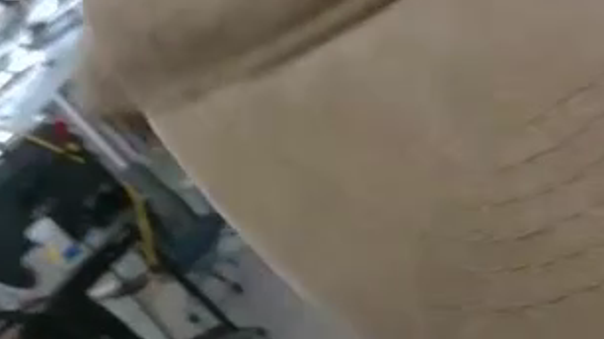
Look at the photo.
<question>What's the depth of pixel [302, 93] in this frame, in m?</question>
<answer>0.090 meters</answer>
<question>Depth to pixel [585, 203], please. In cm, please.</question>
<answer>7.3 centimeters</answer>
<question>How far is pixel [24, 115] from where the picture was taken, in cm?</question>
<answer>351.6 centimeters</answer>
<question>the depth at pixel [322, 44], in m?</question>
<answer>0.090 meters</answer>
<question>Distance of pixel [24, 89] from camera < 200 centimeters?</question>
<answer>No</answer>
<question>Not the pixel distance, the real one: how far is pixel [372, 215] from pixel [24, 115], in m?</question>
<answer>3.744 meters</answer>
